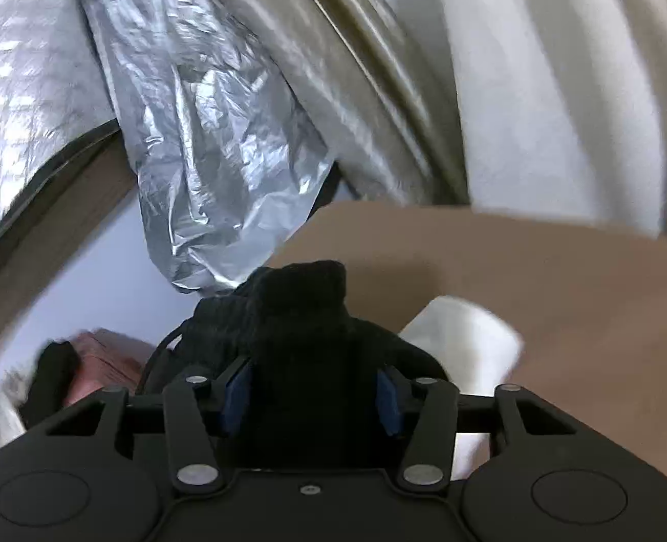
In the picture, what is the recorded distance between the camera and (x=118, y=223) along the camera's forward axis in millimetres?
712

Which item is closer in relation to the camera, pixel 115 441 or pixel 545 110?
pixel 115 441

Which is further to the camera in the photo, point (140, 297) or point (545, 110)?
point (140, 297)

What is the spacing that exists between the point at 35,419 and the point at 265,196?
0.575 m

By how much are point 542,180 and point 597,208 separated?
9.1cm

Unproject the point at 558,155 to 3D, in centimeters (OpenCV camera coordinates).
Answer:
(31.8, -16.4, 45.7)

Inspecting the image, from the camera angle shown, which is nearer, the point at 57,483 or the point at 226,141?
the point at 57,483

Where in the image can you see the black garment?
(300, 307)

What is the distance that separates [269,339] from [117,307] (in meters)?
0.734

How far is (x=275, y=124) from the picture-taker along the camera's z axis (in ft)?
2.427

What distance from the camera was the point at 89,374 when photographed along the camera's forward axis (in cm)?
44.8

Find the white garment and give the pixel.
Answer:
[464, 328]

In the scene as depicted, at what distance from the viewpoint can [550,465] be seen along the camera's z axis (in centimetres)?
5.6

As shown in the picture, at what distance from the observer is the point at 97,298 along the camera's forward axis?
0.694 metres

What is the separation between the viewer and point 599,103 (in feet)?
1.222

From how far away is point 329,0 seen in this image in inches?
26.79

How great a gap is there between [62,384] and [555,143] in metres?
0.770

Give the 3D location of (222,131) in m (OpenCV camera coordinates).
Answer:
(-0.217, -0.281, 0.712)

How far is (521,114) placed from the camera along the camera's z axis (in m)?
0.471
